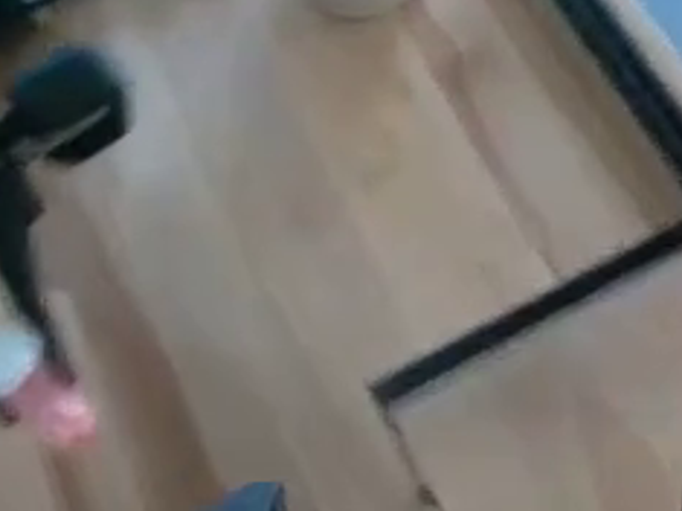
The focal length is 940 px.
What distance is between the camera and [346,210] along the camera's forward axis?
585 mm

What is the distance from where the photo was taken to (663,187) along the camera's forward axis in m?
0.556

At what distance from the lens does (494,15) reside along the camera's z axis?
630mm

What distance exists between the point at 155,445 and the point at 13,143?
0.235m

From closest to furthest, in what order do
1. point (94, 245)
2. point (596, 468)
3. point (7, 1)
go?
1. point (596, 468)
2. point (94, 245)
3. point (7, 1)

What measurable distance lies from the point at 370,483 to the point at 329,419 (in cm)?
4.4

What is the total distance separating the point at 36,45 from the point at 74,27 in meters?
0.029

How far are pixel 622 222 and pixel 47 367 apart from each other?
13.67 inches

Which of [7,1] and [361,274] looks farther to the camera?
[7,1]

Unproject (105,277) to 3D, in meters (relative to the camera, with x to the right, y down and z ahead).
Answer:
(-0.143, 0.015, 0.592)

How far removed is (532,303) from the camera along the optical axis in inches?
13.59

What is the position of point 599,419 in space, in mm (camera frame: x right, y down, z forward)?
(100, 64, 355)

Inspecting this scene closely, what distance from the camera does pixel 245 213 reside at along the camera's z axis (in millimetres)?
596

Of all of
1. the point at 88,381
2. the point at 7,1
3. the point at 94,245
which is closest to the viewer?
the point at 88,381

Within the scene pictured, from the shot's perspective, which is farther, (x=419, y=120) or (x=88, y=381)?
(x=419, y=120)

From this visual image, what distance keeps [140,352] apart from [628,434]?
1.032ft

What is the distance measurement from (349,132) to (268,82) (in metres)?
0.069

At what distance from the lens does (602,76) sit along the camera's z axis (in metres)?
0.596

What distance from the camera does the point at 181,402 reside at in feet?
1.795

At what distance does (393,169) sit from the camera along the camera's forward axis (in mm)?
592

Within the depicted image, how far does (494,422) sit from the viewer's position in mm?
360

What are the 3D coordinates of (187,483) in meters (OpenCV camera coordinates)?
(-0.085, 0.128, 0.524)

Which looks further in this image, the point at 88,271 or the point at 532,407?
the point at 88,271
